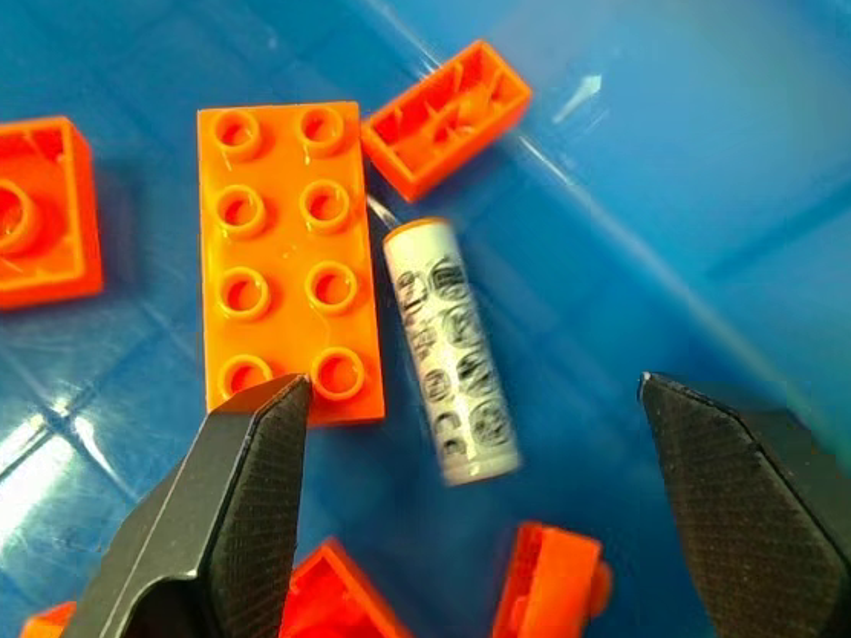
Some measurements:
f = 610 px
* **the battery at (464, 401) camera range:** 0.112 m
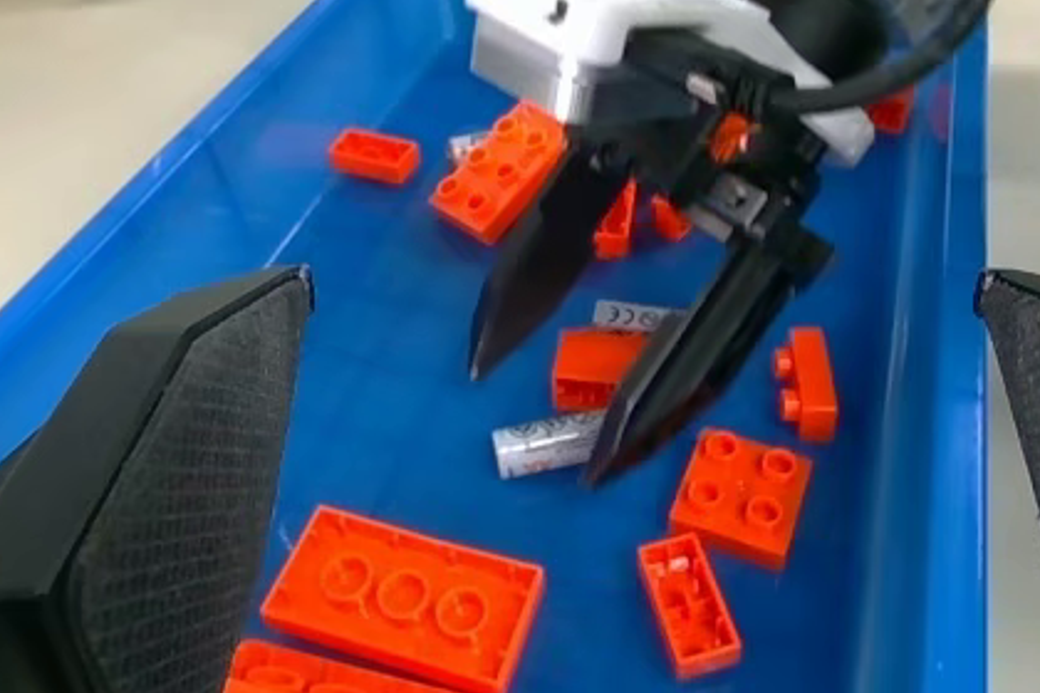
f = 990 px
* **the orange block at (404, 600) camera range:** 0.219 m
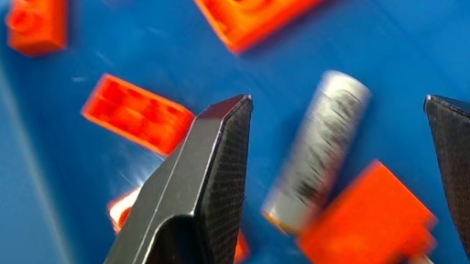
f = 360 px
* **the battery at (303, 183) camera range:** 0.108 m
